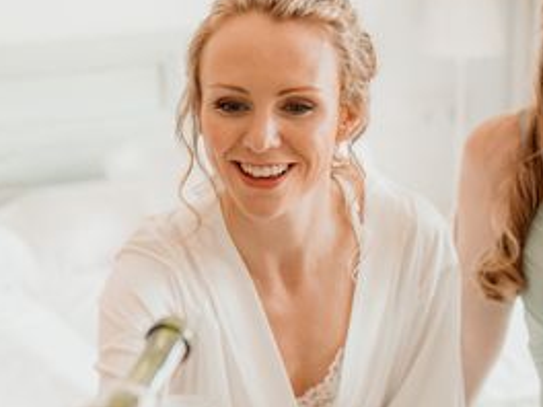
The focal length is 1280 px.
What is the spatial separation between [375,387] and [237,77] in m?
0.51

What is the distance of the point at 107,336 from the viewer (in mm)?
1835

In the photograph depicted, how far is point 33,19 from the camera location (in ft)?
13.5

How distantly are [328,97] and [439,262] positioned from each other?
12.1 inches

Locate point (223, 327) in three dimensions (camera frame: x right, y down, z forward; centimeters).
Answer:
(-7, 18, 190)

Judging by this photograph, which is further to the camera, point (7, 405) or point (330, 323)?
point (7, 405)

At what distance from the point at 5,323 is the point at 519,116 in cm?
143

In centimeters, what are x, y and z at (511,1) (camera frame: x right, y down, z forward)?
(91, -77, 506)

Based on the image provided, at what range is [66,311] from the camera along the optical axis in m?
3.51

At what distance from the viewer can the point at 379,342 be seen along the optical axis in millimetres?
1949

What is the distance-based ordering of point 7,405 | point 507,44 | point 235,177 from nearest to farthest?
point 235,177, point 7,405, point 507,44

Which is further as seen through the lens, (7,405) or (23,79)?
(23,79)

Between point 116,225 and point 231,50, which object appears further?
point 116,225

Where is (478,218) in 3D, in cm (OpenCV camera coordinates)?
(37, 3, 238)

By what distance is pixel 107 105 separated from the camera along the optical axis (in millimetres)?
4233

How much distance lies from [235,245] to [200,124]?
20 cm

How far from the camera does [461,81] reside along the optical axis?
484 centimetres

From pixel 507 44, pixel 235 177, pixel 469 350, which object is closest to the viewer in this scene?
pixel 235 177

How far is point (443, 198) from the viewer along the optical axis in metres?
5.03

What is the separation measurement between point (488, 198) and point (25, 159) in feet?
6.91

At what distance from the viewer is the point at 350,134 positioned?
210 centimetres

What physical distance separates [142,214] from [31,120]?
51cm

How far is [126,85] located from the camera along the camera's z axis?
4.26 meters
